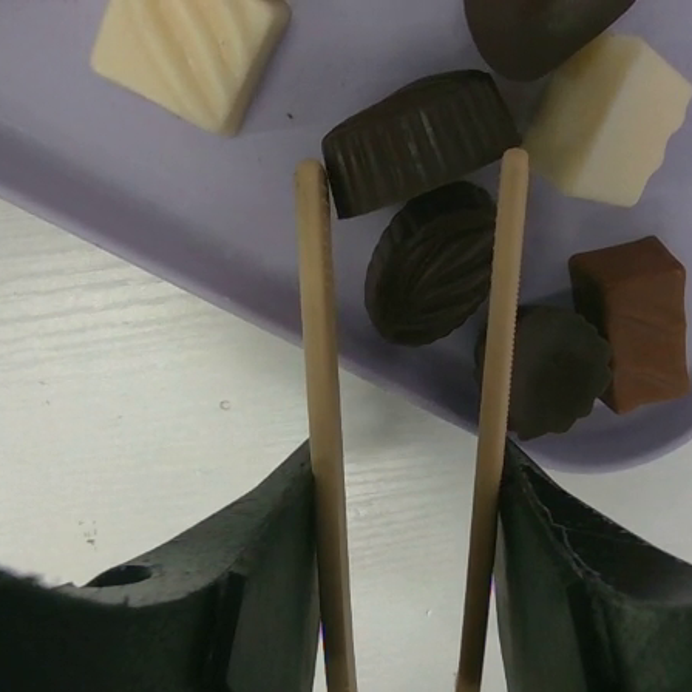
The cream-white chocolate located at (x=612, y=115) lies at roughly 11.1 cm from the camera.
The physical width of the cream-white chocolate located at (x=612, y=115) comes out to 2.5 cm.
